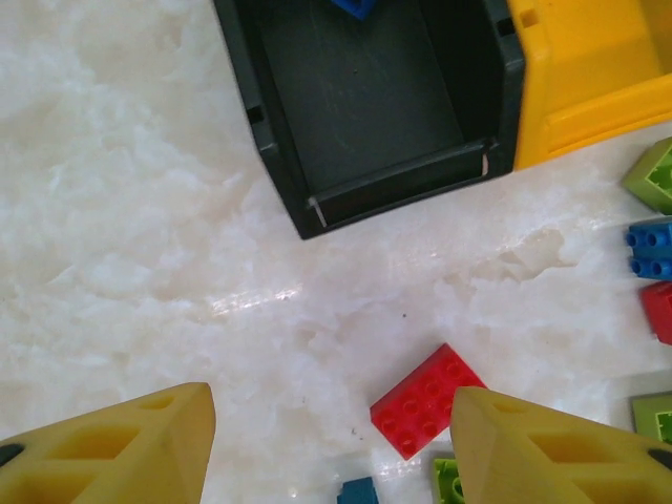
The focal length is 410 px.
Would it be wrong to say the blue brick at (649,238) is in the right half of the picture?
no
Gust hitting the blue brick at (649,238) on its outward-facing side: would it move left or right in the photo?
left
Viewed upside down, would the red lego at (412,414) look lower in the photo than the blue brick at (649,238)?
no
